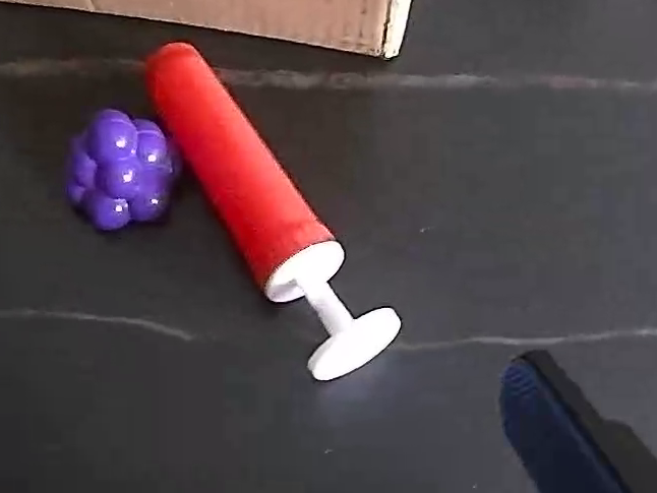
Is the small purple grape toy @ (120, 162) too wide to grasp if the fingers open to 2.3 inches? Format: JSON -> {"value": false}
Tell me: right or left, which way does the small purple grape toy @ (120, 162) have to move to be centred across the width of the photo? Format: JSON -> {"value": "right"}
